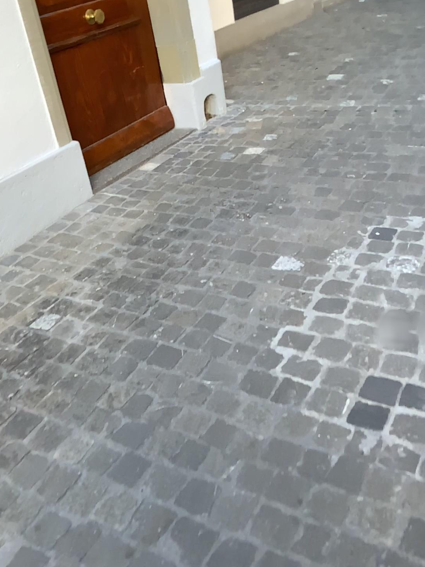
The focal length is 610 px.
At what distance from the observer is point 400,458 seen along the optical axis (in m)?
1.54

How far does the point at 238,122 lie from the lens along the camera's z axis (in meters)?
3.95

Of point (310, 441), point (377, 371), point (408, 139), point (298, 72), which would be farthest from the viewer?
point (298, 72)

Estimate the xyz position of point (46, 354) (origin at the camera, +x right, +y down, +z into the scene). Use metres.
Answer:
(-0.57, 0.25, 2.12)

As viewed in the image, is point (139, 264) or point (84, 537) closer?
point (84, 537)

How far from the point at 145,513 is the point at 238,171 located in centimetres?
210

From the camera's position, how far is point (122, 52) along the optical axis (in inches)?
139

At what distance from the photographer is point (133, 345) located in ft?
6.86

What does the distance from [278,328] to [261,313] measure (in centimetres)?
11

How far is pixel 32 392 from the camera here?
1.96m

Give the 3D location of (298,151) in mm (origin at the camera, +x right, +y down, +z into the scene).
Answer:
(473, -723, 3356)

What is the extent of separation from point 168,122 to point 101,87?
651 mm

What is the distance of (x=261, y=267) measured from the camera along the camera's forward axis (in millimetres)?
2388

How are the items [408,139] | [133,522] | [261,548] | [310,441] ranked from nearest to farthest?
[261,548]
[133,522]
[310,441]
[408,139]

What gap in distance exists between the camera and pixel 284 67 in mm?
4932

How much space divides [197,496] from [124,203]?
1865mm

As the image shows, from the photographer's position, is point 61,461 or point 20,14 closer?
point 61,461

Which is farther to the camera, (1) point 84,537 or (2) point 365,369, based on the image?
(2) point 365,369

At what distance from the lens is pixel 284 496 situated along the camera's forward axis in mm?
1491

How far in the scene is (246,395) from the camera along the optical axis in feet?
5.92

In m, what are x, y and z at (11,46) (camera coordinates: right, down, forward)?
(-0.89, -1.05, 2.66)

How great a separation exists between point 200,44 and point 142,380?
2.65 metres

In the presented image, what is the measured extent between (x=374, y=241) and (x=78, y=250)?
4.19 ft
